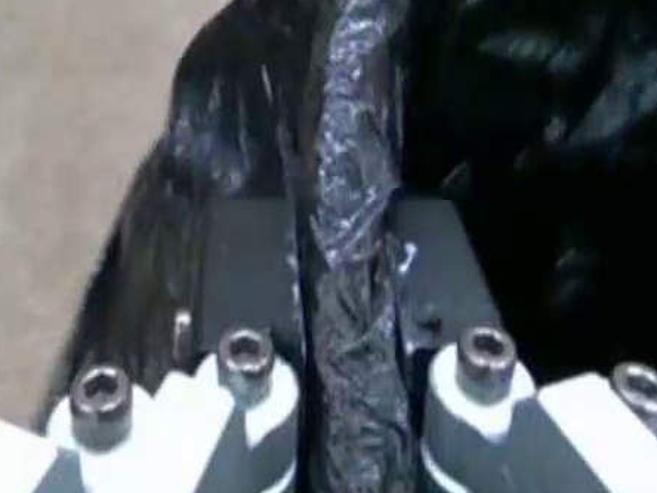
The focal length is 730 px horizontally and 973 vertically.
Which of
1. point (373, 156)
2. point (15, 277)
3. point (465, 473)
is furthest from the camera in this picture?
point (15, 277)

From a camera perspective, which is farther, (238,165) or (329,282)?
(238,165)

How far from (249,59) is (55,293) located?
0.35 m

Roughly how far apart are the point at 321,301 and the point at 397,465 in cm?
1.9

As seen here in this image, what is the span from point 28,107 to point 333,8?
0.45m

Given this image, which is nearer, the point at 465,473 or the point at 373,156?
the point at 465,473

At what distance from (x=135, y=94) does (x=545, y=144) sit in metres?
0.40

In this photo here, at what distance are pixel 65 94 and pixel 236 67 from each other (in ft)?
1.41

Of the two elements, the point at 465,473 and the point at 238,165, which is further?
the point at 238,165

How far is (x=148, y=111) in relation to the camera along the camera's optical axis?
0.53 metres

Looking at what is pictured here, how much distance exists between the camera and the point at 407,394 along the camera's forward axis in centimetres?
9.4

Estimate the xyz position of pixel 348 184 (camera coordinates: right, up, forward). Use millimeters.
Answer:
(3, 7, 106)

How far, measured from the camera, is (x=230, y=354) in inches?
3.38

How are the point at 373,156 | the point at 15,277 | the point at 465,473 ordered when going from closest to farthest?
1. the point at 465,473
2. the point at 373,156
3. the point at 15,277

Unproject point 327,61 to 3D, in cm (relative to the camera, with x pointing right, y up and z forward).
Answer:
(0.0, 2.2, 11.5)

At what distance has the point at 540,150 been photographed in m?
0.21

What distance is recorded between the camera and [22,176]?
477mm

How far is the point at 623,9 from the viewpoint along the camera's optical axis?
0.636 feet

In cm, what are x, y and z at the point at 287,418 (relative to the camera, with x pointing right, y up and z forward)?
(-0.5, -1.5, 8.5)

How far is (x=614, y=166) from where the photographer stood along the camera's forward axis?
0.21 metres

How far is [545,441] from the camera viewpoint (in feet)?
0.25

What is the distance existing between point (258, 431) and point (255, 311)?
0.045ft

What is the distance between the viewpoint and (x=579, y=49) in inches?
7.70
